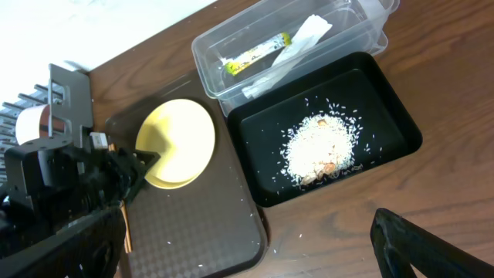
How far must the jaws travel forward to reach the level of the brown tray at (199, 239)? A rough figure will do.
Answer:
0.27m
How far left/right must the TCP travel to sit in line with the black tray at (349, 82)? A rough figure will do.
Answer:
Right by 0.18m
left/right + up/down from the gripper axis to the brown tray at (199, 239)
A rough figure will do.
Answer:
Left by 0.08m, down by 0.29m
